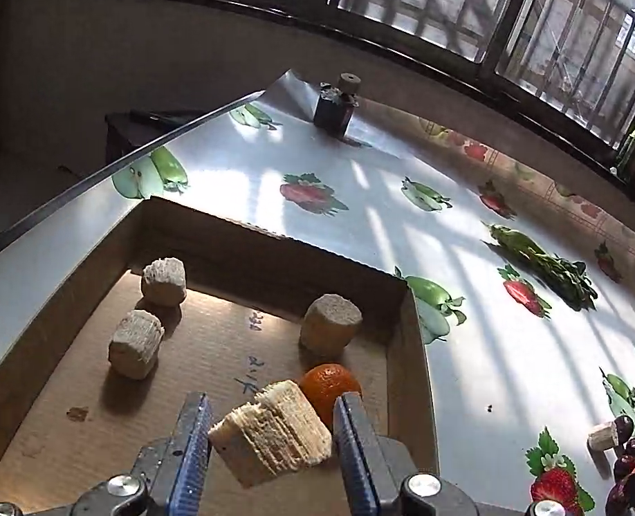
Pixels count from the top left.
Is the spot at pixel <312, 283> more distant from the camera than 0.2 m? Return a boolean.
True
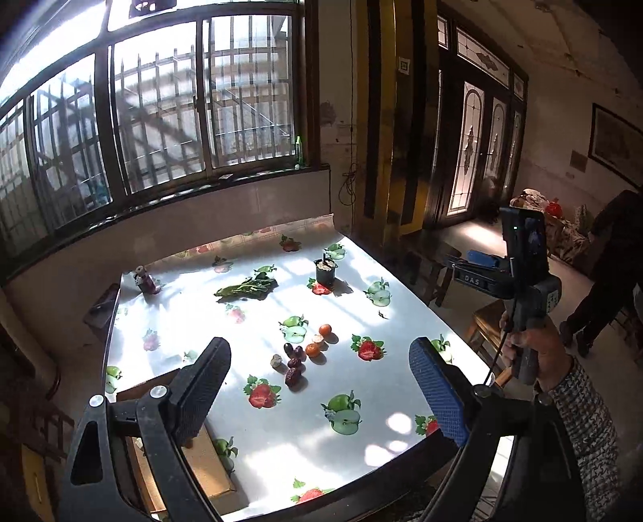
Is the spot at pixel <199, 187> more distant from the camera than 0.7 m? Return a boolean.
True
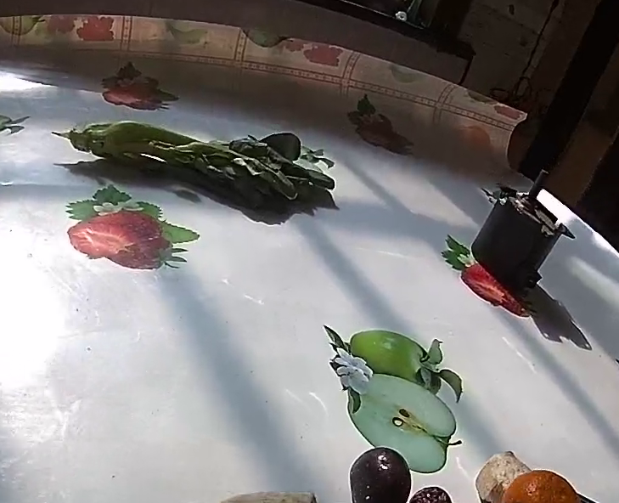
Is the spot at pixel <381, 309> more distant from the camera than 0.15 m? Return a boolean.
True
